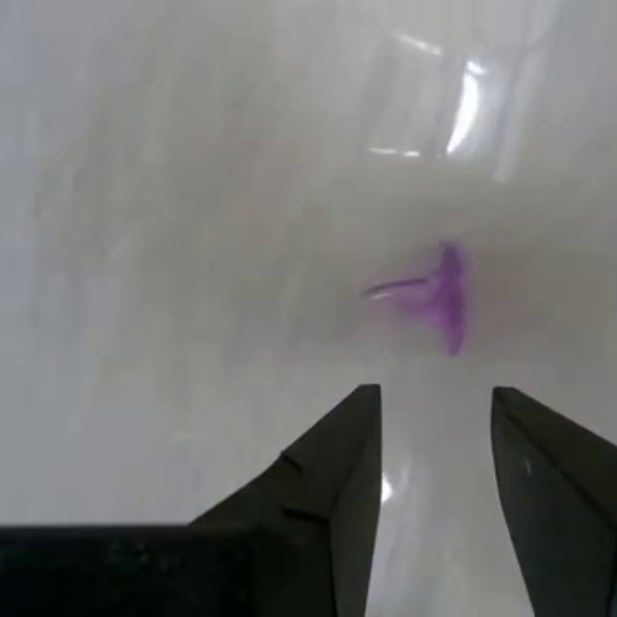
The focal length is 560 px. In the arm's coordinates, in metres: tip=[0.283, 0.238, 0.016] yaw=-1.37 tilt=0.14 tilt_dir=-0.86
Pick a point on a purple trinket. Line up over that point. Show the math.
Purple trinket: at (436, 297)
Where the gripper would land: (424, 375)
Error right in the picture ≈ 0.003 m
Error up in the picture ≈ 0.019 m
Picture right, in the arm's axes = (cos(yaw), sin(yaw)) = (cos(-1.37), sin(-1.37)) = (0.199, -0.980)
Picture up, in the arm's axes = (-sin(yaw), cos(yaw)) = (0.980, 0.199)
Move = error right · picture right + error up · picture up = 0.003 · (0.199, -0.980) + 0.019 · (0.980, 0.199) = (0.019, 0.001) m
Goal = tip + move = (0.283, 0.238) + (0.019, 0.001) = (0.302, 0.239) m
Length of the move = √(0.019² + 0.001²) = 0.019 m
Lined up before the move (within 0.02 m)? 0.019 < 0.02, so yes
